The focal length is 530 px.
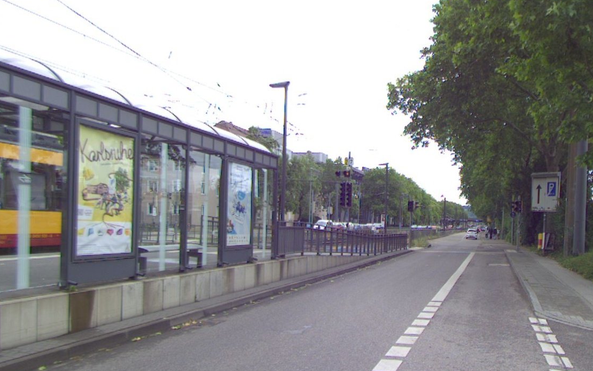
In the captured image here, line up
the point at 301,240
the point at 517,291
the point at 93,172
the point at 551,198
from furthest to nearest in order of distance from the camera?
the point at 551,198, the point at 301,240, the point at 517,291, the point at 93,172

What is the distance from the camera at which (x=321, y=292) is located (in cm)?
1141

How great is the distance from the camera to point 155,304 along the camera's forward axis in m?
8.66

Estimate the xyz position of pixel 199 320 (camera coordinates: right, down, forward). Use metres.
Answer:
(-1.54, 2.09, 8.46)

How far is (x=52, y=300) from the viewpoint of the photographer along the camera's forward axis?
6.76 m

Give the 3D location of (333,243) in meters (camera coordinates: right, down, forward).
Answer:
(1.35, 2.02, 18.77)

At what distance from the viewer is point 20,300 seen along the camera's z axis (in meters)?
6.32

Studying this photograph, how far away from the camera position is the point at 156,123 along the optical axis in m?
9.10

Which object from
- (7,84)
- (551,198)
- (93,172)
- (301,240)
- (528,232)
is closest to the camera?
(7,84)

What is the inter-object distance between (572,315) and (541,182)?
20.7 m

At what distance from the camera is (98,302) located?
24.6 feet

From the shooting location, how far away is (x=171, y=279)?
9.12 m

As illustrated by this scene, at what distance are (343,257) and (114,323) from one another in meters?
12.7

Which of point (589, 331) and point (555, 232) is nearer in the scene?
point (589, 331)

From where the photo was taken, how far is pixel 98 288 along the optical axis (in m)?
7.49

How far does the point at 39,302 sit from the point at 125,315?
1.62m

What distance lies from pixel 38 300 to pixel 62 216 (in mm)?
1126

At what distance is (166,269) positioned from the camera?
941cm

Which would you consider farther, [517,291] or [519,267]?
[519,267]

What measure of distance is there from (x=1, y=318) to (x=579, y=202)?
2143cm

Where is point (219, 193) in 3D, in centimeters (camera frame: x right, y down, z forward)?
(-157, 18, 1109)

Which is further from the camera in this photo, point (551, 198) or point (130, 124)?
point (551, 198)

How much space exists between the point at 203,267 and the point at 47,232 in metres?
8.95
